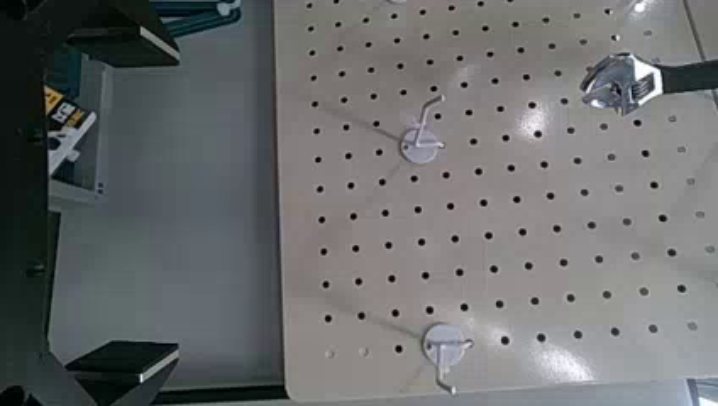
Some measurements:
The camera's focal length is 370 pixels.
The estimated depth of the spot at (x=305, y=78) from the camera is 36.6 cm.
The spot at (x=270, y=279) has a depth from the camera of 35.6 cm.
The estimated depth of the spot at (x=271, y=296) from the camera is 35.3 cm.
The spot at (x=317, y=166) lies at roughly 34.5 cm from the camera.
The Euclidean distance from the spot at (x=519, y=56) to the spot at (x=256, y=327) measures 36.0 cm.
